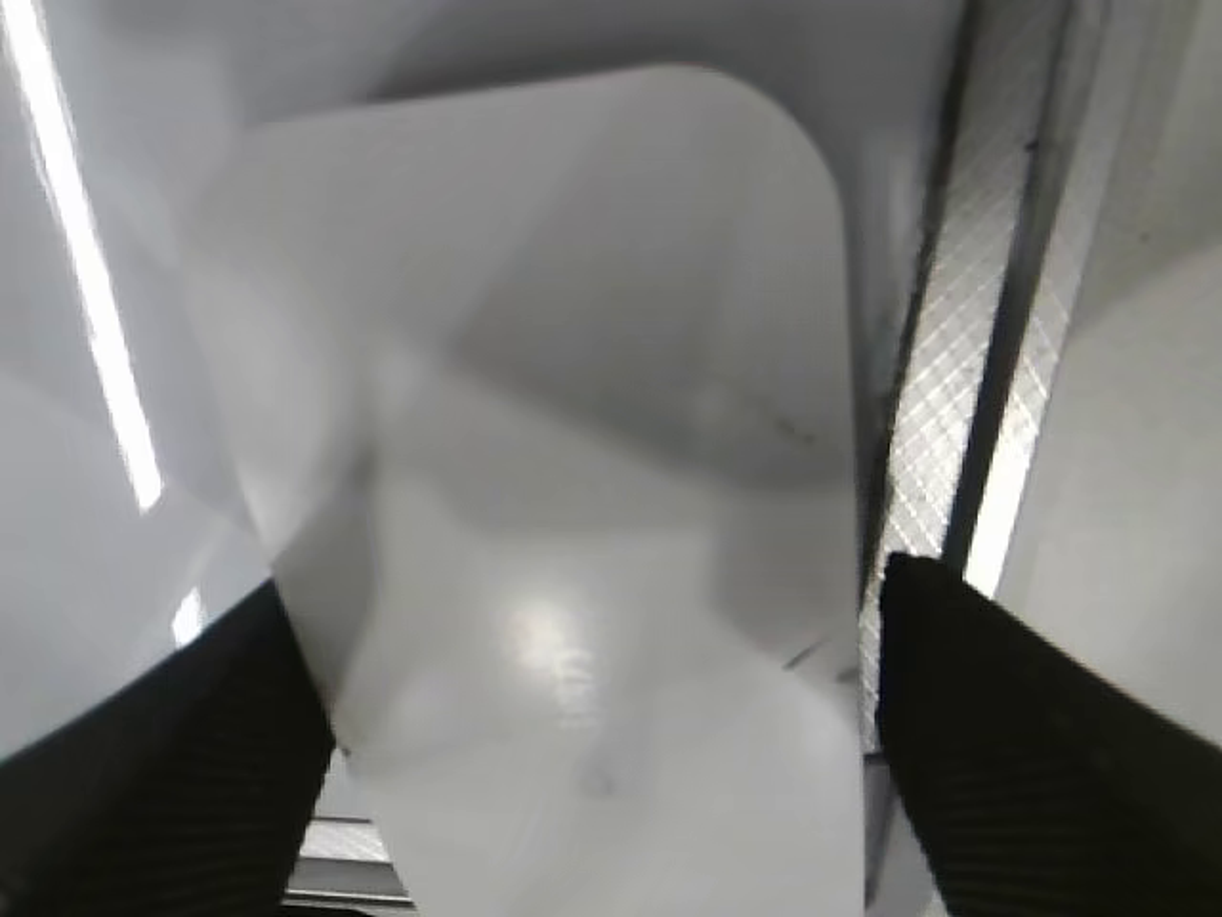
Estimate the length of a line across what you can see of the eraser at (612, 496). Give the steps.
True size ~ 6.5 cm
Edges: (253, 509), (850, 488)
Apparent size = sqrt((850 - 253)**2 + (509 - 488)**2) = 597 px
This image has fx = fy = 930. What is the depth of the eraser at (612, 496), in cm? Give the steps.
Depth = focal length * true size / apparent size = 930 * 6.5 / 597 = 10.1 cm
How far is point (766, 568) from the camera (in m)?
0.105
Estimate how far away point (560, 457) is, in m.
0.099
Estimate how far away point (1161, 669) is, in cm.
16.2
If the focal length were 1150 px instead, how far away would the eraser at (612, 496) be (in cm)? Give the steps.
Depth = focal length * true size / apparent size = 1150 * 6.5 / 597 = 12.5 cm
